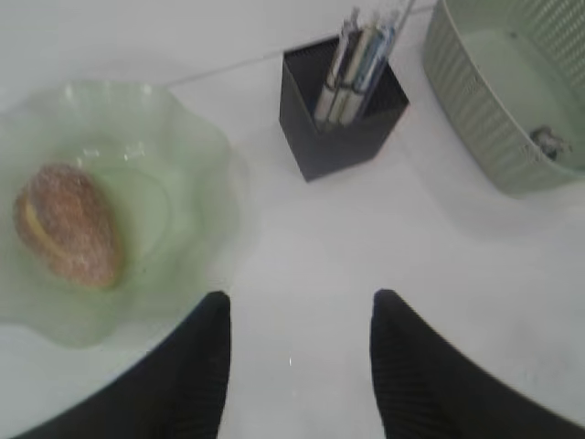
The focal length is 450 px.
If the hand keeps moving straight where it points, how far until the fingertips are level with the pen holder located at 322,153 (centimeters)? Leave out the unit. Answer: 24.2
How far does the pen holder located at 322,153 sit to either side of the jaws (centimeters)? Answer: 1.9 right
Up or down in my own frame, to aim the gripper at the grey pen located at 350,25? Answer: up
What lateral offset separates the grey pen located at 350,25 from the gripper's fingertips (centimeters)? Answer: 3.8 right
